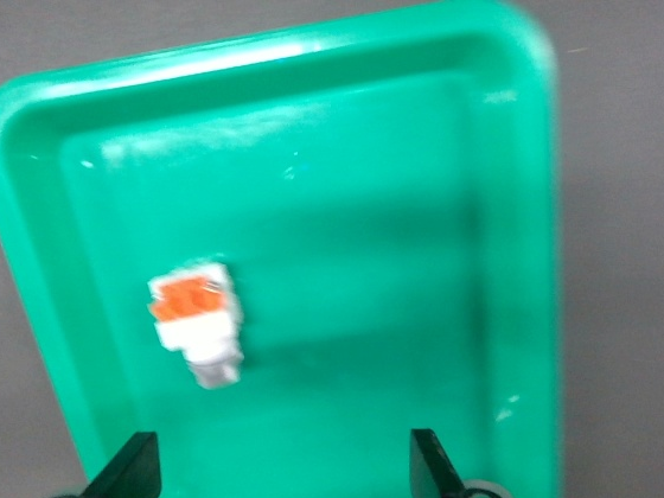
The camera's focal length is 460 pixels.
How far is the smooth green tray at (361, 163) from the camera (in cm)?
23.0
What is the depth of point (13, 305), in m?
0.259
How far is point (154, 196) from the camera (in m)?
0.242
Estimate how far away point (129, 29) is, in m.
0.221
